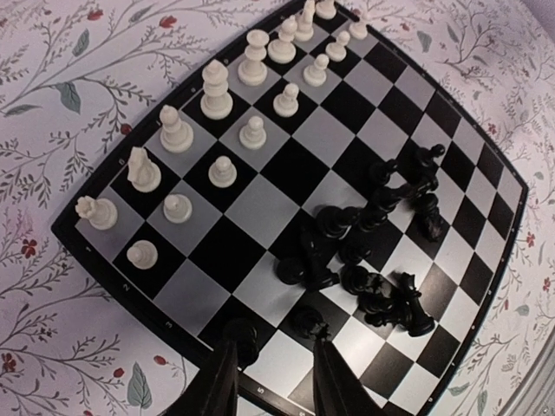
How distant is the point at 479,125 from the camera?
217mm

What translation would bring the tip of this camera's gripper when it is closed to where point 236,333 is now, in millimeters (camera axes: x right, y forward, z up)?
(-21, 55, -18)

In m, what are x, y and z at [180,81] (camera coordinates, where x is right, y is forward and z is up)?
(-0.067, 0.192, 0.088)

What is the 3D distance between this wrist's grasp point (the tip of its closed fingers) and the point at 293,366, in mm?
74

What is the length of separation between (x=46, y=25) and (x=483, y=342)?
489 mm

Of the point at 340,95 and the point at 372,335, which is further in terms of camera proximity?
the point at 340,95

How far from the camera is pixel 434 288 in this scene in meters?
0.177

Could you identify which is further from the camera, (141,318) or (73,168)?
(73,168)

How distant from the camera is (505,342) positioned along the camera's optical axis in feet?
0.655

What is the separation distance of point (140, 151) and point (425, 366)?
0.221 metres

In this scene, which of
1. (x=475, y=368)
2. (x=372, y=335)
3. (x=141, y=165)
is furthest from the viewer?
(x=475, y=368)

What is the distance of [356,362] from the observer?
0.523ft

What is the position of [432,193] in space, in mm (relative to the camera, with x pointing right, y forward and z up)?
(103, 176, 7)

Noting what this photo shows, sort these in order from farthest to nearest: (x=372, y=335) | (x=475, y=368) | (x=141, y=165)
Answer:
(x=475, y=368) → (x=372, y=335) → (x=141, y=165)

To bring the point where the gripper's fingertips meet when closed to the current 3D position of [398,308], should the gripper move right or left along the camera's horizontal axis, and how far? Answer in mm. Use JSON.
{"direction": "right", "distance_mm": 74}

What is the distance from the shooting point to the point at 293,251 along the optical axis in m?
0.166

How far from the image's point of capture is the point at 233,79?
0.592 ft

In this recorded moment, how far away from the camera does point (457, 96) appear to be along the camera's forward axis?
9.43 inches

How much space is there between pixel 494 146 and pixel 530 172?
91mm

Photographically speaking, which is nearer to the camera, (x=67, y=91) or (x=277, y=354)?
(x=277, y=354)

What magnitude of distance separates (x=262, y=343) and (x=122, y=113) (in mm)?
174

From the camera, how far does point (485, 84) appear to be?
25.5 cm

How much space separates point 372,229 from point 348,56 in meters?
0.131

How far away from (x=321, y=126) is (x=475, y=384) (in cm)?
25.8

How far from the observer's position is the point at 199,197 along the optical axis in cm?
16.3

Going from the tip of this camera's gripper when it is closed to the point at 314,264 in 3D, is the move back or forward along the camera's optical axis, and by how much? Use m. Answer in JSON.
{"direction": "forward", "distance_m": 0.062}

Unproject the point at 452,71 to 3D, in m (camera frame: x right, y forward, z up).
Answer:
(0.182, 0.246, 0.136)
